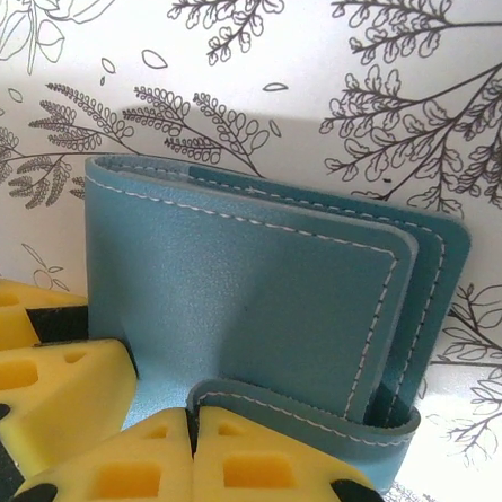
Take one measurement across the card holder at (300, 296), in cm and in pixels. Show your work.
Actual span ≈ 7.7 cm
Edges: (87, 267), (429, 355)
Apparent span = √((429 - 87)² + (355 - 267)²) = 353 px
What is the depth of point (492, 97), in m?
0.072
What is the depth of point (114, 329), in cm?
11.0
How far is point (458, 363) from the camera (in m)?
0.090
